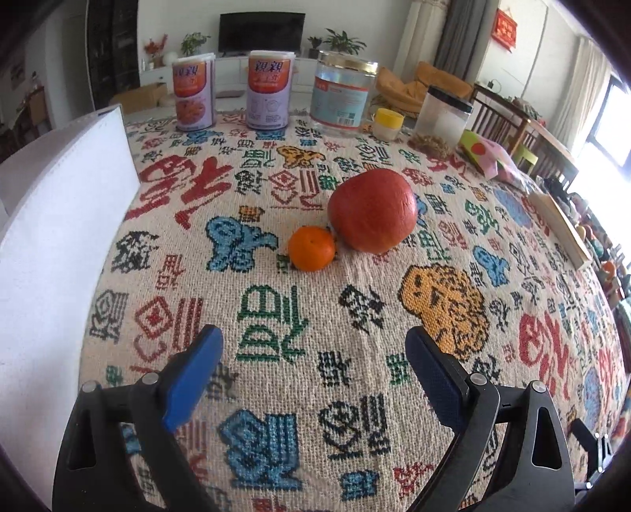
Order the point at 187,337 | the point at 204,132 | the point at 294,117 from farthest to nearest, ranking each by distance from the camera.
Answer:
the point at 294,117, the point at 204,132, the point at 187,337

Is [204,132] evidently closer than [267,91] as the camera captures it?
No

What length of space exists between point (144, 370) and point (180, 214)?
138 millimetres

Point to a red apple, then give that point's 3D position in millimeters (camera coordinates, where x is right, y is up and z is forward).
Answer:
(372, 210), at (40, 33, 156)

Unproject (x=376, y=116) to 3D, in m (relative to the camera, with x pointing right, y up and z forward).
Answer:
(0.103, 0.234, 0.335)

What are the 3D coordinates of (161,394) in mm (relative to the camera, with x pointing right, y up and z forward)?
(-50, -45, 61)

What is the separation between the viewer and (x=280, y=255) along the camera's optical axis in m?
0.185

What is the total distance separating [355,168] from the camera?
27.9 centimetres

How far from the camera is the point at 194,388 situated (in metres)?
0.077

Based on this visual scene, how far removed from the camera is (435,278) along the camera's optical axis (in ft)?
0.631

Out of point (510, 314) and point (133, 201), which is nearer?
point (510, 314)

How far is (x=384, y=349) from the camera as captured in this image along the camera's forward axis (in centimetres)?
14.8

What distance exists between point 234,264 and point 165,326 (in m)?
0.069

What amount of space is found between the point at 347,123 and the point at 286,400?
344mm

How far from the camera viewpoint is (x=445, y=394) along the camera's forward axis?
0.071m

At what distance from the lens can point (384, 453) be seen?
0.106 m

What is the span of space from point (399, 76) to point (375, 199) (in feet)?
8.973

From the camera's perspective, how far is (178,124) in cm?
29.6
